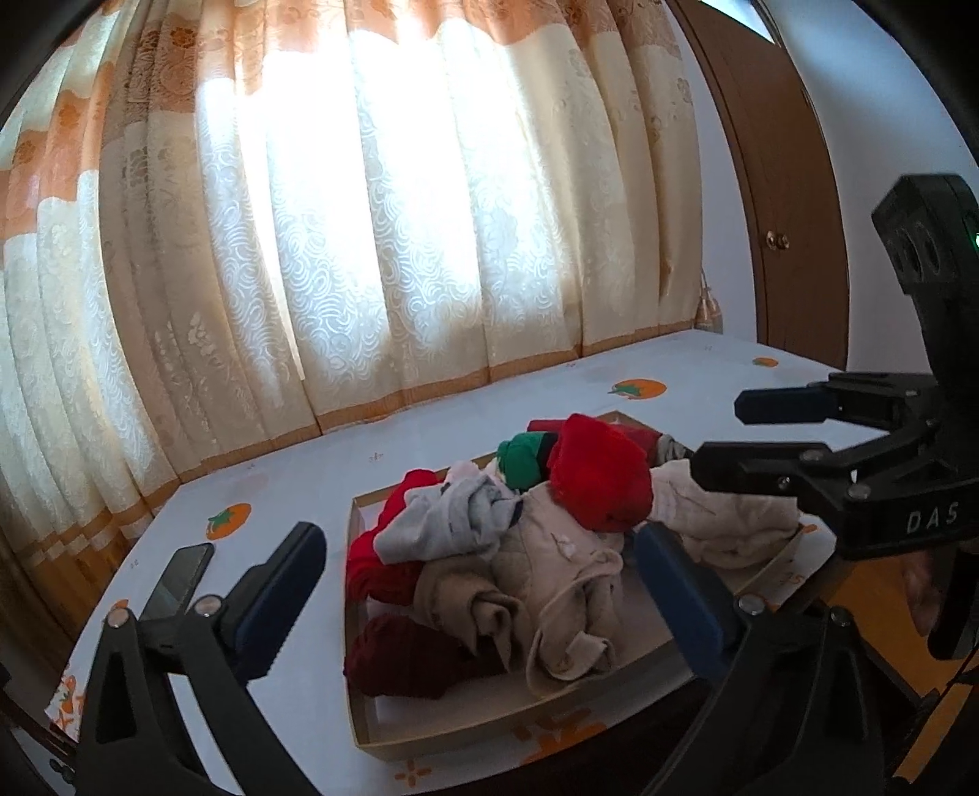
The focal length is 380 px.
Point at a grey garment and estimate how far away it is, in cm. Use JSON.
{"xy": [460, 518], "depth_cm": 21.4}
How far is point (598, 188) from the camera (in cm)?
57.2
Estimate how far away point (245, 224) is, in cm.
45.2
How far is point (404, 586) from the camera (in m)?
0.230
